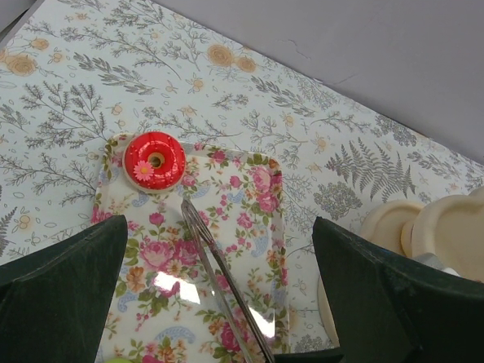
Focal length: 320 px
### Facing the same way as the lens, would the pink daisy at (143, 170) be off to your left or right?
left

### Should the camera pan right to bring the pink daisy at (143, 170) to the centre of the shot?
no

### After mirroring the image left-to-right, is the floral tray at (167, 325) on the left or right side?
right

